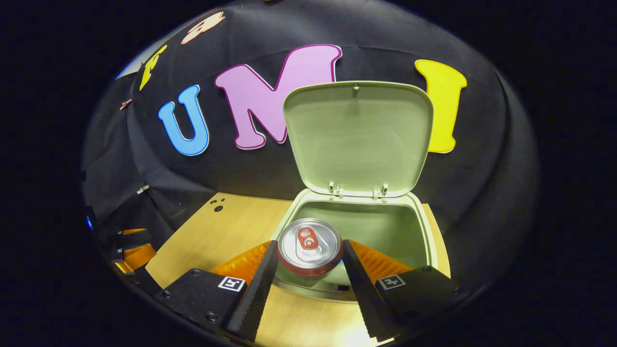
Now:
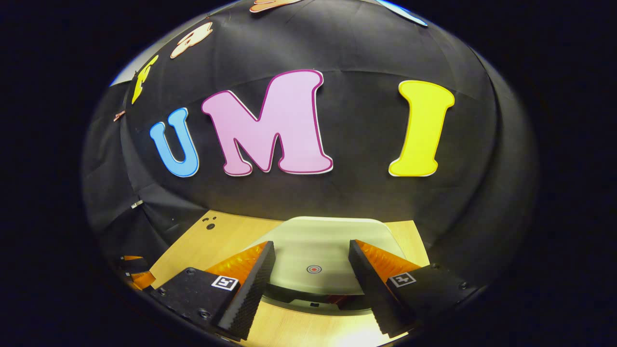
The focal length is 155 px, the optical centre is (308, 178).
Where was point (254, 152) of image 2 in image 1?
[268, 122]
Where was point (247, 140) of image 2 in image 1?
[262, 110]
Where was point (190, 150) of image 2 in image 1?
[200, 126]
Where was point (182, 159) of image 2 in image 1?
[191, 136]
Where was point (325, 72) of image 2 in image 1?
[343, 47]
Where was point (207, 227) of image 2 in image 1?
[215, 209]
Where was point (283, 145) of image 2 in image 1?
hidden
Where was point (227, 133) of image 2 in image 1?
[241, 105]
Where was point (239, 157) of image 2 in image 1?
[252, 128]
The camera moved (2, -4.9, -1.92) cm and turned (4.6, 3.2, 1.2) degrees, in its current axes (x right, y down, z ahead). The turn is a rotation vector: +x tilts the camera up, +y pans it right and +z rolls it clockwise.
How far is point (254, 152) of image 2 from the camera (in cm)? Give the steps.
Match in image 1: (268, 122)
Lens distortion: too large to triangulate
Depth ≈ 40.6 cm
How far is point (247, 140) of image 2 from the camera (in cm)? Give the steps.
Match in image 1: (262, 110)
Lens distortion: too large to triangulate
Depth ≈ 38.3 cm
